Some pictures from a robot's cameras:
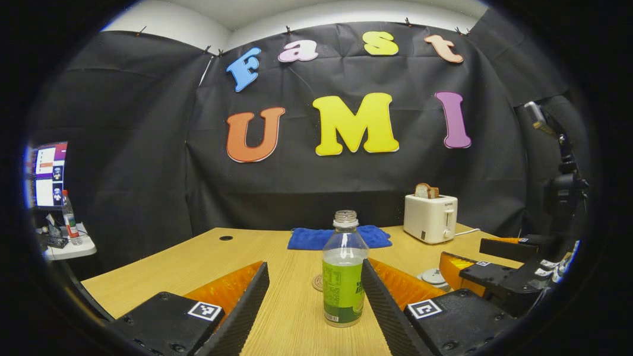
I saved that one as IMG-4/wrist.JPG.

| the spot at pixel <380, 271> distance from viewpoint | 116 millimetres |
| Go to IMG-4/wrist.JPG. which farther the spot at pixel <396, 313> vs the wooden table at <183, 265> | the wooden table at <183, 265> |
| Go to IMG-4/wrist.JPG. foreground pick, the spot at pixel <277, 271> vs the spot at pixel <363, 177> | the spot at pixel <277, 271> |
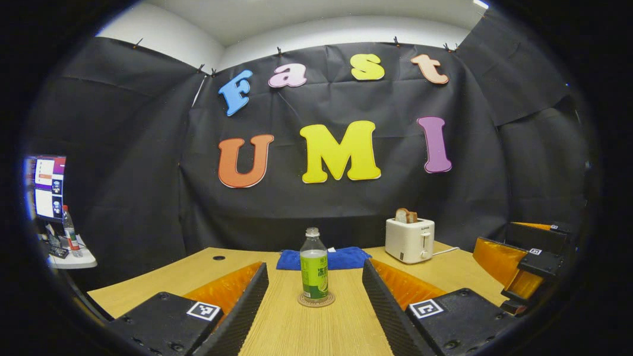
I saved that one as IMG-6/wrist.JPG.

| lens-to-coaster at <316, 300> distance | 326 millimetres |
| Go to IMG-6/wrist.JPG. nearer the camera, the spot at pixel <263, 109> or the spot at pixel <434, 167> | the spot at pixel <434, 167> |
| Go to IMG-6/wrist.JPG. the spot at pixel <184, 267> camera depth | 468 millimetres |
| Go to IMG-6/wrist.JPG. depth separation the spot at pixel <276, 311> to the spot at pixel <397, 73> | 491 millimetres |
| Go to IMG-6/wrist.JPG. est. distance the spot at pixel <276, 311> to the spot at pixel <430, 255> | 484 millimetres |
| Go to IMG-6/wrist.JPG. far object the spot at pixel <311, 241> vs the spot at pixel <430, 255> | the spot at pixel <430, 255> |
